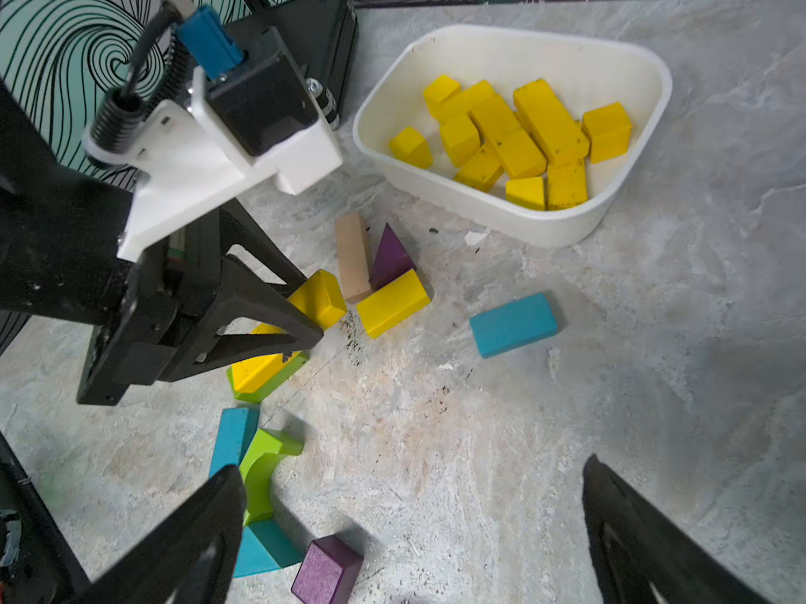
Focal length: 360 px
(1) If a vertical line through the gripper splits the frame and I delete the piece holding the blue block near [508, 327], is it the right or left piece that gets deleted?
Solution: right
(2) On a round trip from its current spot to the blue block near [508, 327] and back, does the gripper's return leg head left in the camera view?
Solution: yes
